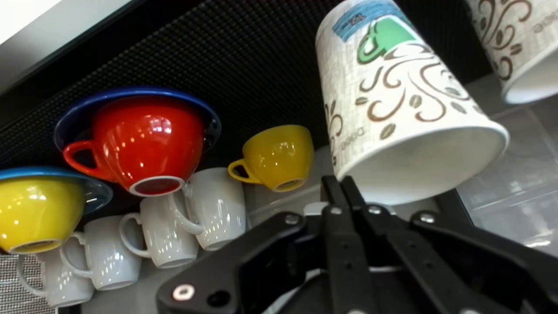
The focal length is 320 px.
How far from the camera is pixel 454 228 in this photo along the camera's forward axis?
11.3 cm

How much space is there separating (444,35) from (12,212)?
1.449 feet

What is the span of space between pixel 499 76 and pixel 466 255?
13.5cm

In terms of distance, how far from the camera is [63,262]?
1.574 ft

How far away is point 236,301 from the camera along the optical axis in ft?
0.284

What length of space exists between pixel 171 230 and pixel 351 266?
0.407 metres

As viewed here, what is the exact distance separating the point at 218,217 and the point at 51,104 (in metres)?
0.237

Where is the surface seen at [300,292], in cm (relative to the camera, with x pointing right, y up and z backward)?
(0.5, -3.7, -8.8)

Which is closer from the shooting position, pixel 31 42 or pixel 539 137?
pixel 31 42

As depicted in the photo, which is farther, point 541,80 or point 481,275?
point 541,80

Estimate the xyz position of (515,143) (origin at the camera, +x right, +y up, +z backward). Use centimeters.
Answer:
(28.8, 2.0, -39.4)

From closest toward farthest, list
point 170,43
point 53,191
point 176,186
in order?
point 170,43 < point 176,186 < point 53,191

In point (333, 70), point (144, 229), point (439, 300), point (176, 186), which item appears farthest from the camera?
point (144, 229)

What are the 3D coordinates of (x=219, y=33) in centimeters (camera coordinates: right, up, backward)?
(-4.4, 9.1, -23.0)

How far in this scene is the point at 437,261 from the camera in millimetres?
90

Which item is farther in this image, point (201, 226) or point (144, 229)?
point (144, 229)

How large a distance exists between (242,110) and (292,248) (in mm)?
233

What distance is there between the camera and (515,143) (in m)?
0.394

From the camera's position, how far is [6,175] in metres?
0.283

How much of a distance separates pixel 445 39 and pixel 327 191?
25.6 centimetres

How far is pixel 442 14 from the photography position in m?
0.280

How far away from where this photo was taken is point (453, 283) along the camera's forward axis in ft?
0.258

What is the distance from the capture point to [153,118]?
0.821 ft
